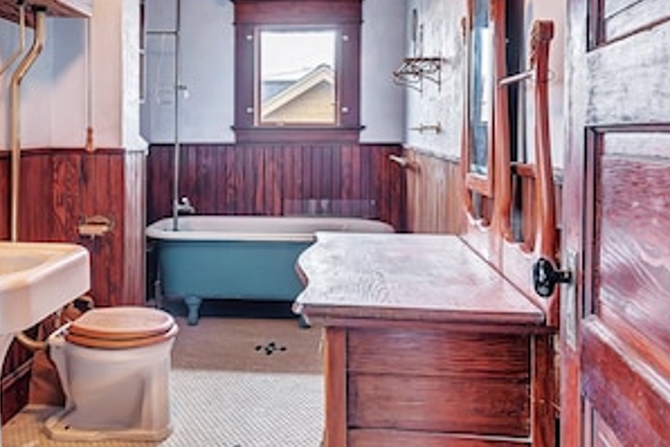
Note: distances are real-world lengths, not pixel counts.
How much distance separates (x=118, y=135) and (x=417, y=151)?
5.94 feet

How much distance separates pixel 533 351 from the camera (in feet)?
5.42

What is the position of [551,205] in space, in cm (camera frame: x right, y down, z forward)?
(41, -4, 171)

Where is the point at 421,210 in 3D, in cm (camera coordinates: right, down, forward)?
(44, -7, 456)

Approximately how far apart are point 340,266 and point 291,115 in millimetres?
3947

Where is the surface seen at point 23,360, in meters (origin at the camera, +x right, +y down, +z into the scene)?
(-1.28, 0.57, 3.28)

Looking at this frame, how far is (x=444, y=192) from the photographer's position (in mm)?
3632

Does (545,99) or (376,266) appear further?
(376,266)

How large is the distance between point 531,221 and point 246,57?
4.10 metres

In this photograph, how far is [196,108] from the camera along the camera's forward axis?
5.86 meters

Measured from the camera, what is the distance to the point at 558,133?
1.85 metres

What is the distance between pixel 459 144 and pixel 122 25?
1.62 m

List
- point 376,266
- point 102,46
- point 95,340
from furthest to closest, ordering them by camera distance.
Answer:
point 102,46 → point 95,340 → point 376,266

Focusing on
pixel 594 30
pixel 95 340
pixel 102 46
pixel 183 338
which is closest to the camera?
pixel 594 30

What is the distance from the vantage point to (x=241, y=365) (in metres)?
4.17

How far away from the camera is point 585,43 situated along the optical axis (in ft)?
3.81

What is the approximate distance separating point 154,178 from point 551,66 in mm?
4334

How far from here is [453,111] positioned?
11.2ft

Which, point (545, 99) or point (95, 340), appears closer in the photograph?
point (545, 99)

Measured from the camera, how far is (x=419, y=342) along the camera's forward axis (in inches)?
65.0

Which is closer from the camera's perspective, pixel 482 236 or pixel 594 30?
pixel 594 30

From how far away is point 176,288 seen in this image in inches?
197

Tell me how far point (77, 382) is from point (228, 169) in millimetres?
3050
